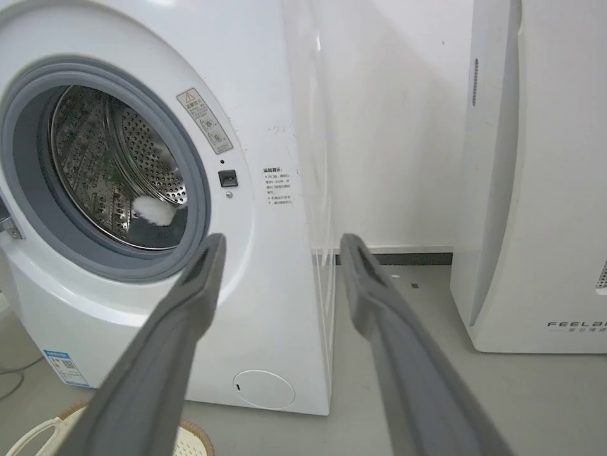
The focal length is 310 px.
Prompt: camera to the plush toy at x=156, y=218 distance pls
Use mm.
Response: I'd estimate 607 mm.

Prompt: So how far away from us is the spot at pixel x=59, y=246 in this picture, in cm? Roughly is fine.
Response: 49 cm or so.

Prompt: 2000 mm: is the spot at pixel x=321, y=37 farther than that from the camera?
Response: No.

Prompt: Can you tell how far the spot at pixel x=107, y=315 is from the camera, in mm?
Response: I'd estimate 539 mm.

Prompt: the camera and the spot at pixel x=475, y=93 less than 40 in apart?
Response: Yes.

